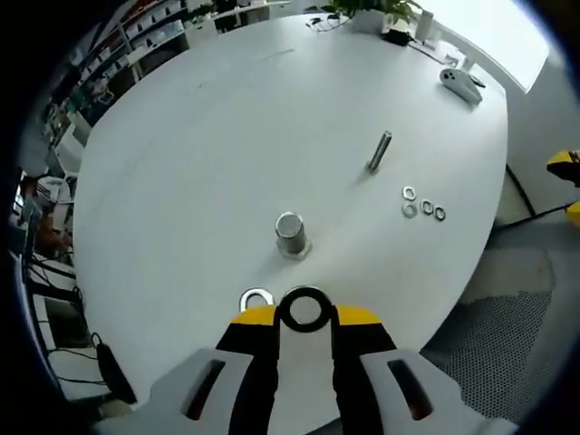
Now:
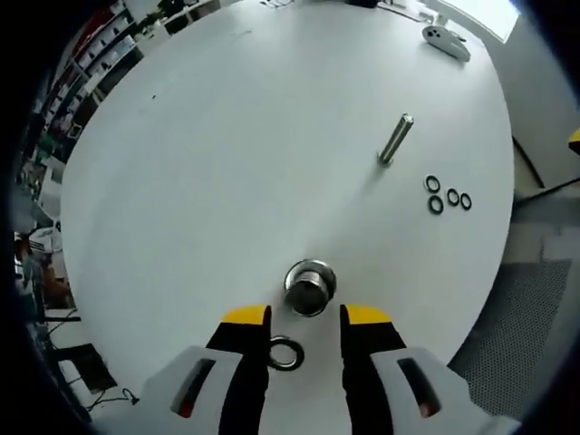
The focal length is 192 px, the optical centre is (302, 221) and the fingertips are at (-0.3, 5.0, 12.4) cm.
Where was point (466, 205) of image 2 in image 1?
[440, 217]
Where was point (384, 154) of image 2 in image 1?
[372, 163]
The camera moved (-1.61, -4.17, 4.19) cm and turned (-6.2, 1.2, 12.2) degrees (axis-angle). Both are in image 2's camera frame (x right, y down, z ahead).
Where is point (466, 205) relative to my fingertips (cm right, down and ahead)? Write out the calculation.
In image 1: (440, 217)
Lens distortion: too large to triangulate
Depth by eye ~ 14.8 cm
Right of the camera ~ 17.4 cm
Down from the camera ~ -1.7 cm
From the fingertips = (right, down, depth) - fingertips = (17.4, -1.7, 14.8) - (-0.3, 5.0, 12.4) = (17.7, -6.7, 2.4) cm
Would closing now pinch that exact spot? no
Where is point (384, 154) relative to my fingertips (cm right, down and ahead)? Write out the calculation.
In image 1: (372, 163)
Lens distortion: too large to triangulate
Depth by eye ~ 15.1 cm
Right of the camera ~ 7.3 cm
Down from the camera ~ -5.9 cm
From the fingertips = (right, down, depth) - fingertips = (7.3, -5.9, 15.1) - (-0.3, 5.0, 12.4) = (7.6, -10.9, 2.7) cm
Would closing now pinch that exact spot? no
